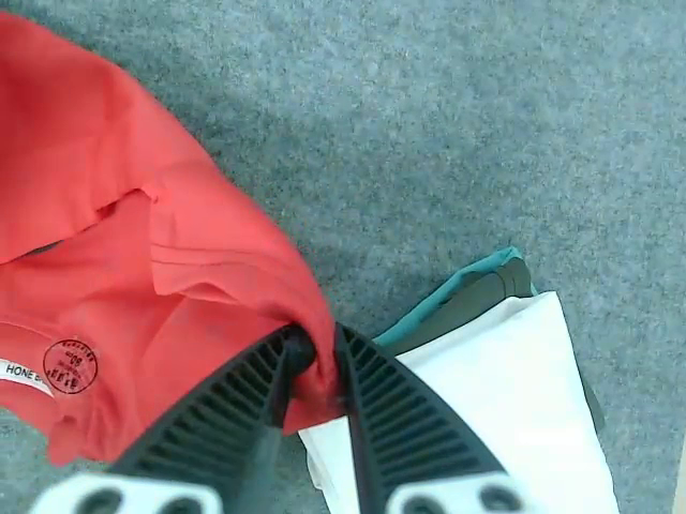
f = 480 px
Q: What's the spatial distance between the spot at [12, 383] and the round stamp at [71, 367] (centimeters)?
A: They're about 2.7 centimeters apart.
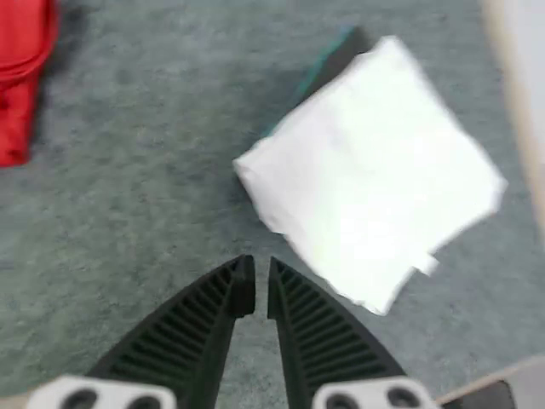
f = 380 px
Q: What's the spatial distance between the spot at [227, 300] and the folded white shirt at [375, 170] (centimeters)?
A: They're about 19.2 centimeters apart.
